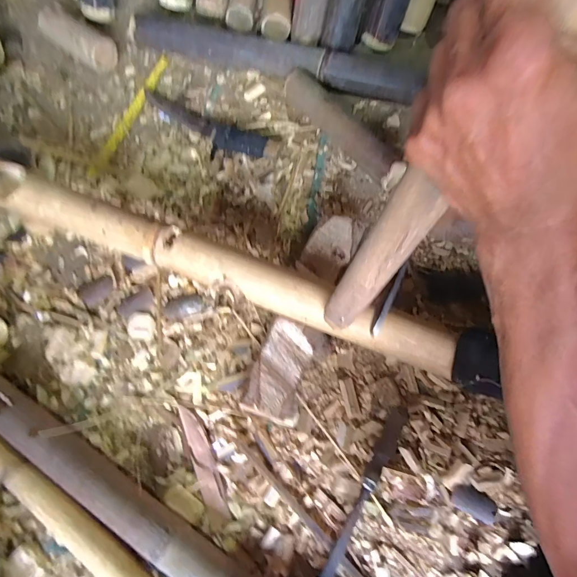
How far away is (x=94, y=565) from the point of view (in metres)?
0.44

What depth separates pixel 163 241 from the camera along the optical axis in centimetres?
50.6

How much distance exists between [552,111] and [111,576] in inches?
24.04

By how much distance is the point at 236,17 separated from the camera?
0.73 meters

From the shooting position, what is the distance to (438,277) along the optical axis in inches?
23.20

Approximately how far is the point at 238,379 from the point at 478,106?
0.46 meters

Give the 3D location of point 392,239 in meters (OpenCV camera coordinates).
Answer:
(0.087, -0.040, 0.309)

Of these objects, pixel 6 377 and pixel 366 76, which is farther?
pixel 366 76

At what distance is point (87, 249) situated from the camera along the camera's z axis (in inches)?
24.44

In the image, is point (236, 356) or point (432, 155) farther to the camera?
point (236, 356)

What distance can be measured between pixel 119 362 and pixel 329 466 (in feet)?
1.14

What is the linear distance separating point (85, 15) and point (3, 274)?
1.758 ft

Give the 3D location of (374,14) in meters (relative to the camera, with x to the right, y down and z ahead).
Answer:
(0.161, -0.513, 0.711)

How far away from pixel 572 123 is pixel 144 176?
63.3 centimetres

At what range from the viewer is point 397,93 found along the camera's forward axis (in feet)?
2.21

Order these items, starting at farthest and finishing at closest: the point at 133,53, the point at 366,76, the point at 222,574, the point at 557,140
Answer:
the point at 133,53 > the point at 366,76 > the point at 222,574 > the point at 557,140

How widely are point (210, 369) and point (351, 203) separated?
0.37 m

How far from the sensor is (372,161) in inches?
24.08

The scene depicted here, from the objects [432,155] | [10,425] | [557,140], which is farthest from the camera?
[10,425]

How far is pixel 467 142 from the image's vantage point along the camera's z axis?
19.4cm

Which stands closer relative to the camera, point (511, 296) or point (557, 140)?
point (557, 140)

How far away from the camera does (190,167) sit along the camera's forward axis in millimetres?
664

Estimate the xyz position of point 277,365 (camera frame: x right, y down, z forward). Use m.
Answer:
(-0.016, 0.108, 0.510)
